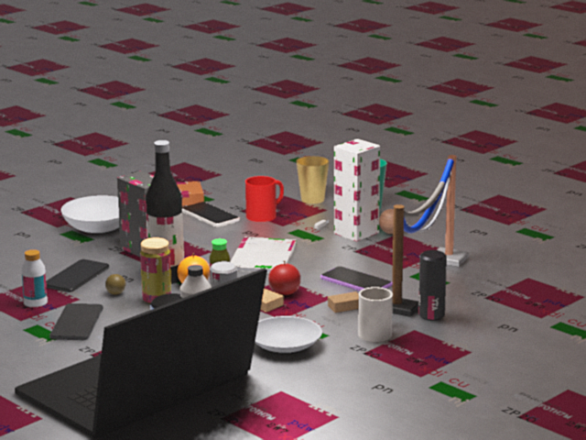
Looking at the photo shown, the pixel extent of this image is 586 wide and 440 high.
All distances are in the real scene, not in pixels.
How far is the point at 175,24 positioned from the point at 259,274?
2801 millimetres

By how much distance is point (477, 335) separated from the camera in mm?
3087

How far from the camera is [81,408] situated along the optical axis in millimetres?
2784

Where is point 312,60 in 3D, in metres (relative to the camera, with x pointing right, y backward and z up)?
(0.063, -5.023, 0.507)

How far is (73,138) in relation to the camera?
4273 mm

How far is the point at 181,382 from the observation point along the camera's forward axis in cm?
280.0

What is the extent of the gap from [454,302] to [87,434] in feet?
2.89

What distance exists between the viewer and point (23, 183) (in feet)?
12.91

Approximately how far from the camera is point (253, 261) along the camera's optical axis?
11.221ft

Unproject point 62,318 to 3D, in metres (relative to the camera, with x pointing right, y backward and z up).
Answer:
(-0.459, -3.152, -0.196)

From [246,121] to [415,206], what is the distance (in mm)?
810

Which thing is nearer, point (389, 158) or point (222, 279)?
point (222, 279)

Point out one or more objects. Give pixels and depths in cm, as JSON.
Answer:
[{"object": "can", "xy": [432, 285], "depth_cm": 312.0}, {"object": "phone", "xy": [354, 279], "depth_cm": 333.2}]

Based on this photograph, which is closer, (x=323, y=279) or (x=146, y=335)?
(x=146, y=335)

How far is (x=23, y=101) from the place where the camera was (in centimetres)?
461.1

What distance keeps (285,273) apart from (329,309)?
4.72 inches

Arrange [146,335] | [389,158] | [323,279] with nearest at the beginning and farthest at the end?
[146,335]
[323,279]
[389,158]

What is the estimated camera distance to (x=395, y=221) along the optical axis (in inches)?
123.26
